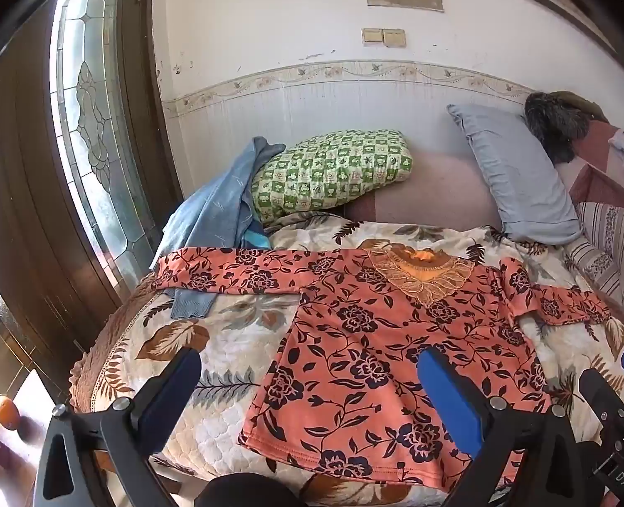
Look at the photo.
Does point x=481, y=252 or point x=250, y=432 sit farther from the camera? Point x=481, y=252.
I want to know how far point x=277, y=422 is from the camera. (Unit: mm) 287 mm.
Please report how much more distance separates the camera from point x=237, y=82 than from point x=334, y=172. (Unit: mm) 220 mm.
What depth would a depth sensor at the camera report for point x=309, y=316, in mm? 462 mm.
Report the depth value at point x=200, y=129. (Unit: mm) 1093 mm.
Please determine how far apart point x=309, y=316 and point x=200, y=129 are. (Unit: mm) 1125 mm.
